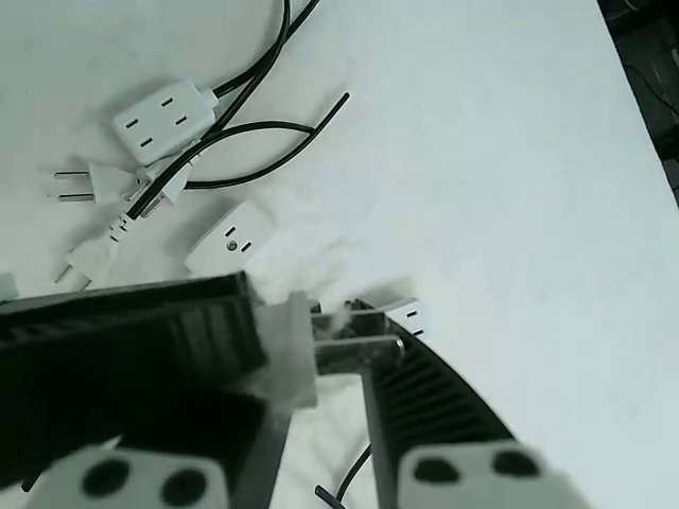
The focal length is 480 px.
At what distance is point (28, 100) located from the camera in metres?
0.250

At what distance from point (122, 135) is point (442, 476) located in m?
0.248

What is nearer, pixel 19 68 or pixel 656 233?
pixel 19 68

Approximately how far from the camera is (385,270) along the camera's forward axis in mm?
301

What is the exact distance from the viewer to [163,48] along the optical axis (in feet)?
0.890

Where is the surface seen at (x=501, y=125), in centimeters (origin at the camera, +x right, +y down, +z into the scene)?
(10.5, -9.0, 33.4)

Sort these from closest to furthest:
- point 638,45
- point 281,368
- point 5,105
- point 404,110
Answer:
point 281,368 < point 5,105 < point 404,110 < point 638,45

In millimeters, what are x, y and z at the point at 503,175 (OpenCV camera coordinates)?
(106, -55, 332)

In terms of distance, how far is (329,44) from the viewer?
0.301 meters

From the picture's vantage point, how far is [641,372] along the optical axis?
1.151 ft

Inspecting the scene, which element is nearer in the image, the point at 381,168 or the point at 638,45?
the point at 381,168

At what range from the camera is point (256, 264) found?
0.916 ft

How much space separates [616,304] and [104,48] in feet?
1.220

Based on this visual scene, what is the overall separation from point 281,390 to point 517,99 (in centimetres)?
30.7

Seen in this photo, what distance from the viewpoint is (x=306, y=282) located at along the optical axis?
287 millimetres

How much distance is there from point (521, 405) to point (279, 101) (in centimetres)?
25.2

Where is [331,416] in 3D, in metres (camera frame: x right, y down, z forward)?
(-0.011, 0.096, 0.286)

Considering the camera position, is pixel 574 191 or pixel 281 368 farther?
pixel 574 191

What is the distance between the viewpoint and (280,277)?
0.283 metres

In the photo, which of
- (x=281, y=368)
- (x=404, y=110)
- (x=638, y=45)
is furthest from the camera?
(x=638, y=45)

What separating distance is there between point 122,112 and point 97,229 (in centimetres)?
6.4

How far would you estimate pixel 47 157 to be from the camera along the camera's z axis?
25.1 cm

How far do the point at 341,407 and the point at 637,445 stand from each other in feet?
0.735
